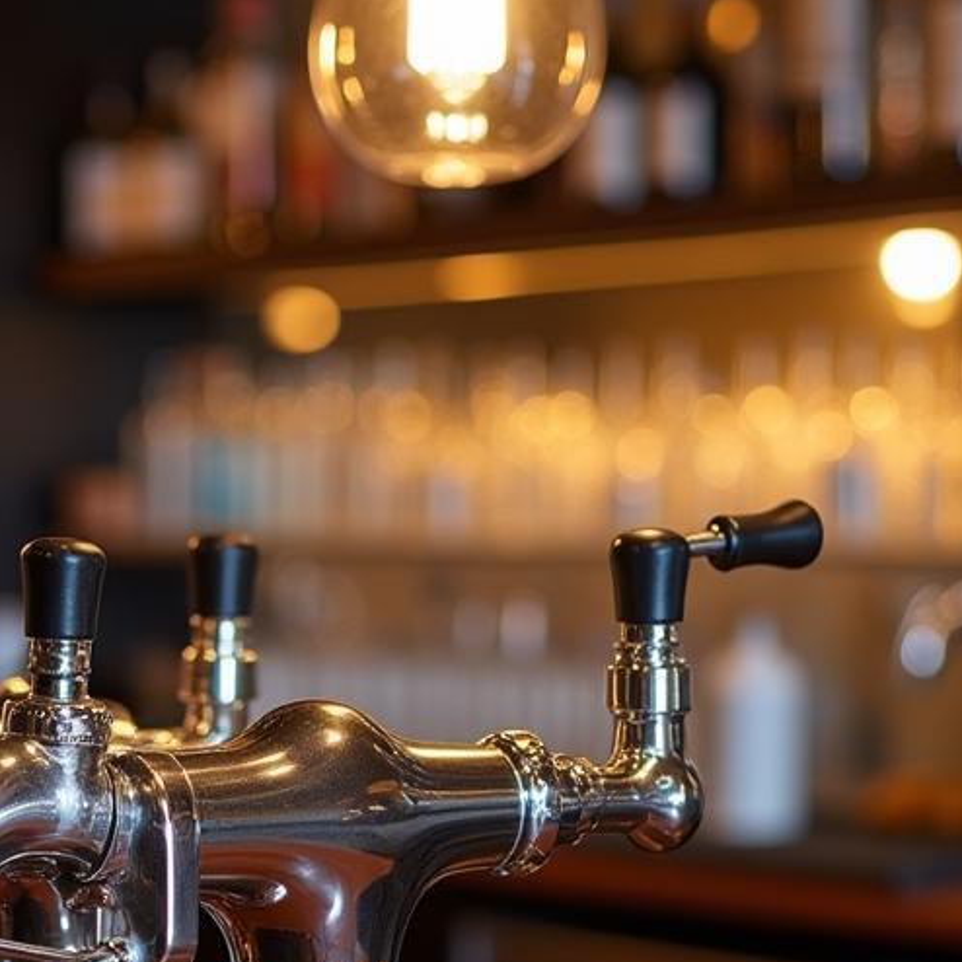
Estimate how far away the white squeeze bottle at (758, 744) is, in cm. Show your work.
Edge pixels: (760, 616), (758, 846)
True size ≈ 28.6 cm
Size in pixels = √((760 − 758)² + (846 − 616)²) = 230 px
Focal length ≈ 2730 px
Distance = focal length × true size ÷ size in pixels = 2730 × 28.6 ÷ 230 = 339.5 cm
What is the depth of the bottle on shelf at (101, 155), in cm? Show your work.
Edge pixels: (107, 79), (82, 258)
True size ≈ 26.9 cm
Size in pixels = √((107 − 82)² + (258 − 79)²) = 181 px
Distance = focal length × true size ÷ size in pixels = 2730 × 26.9 ÷ 181 = 405.7 cm
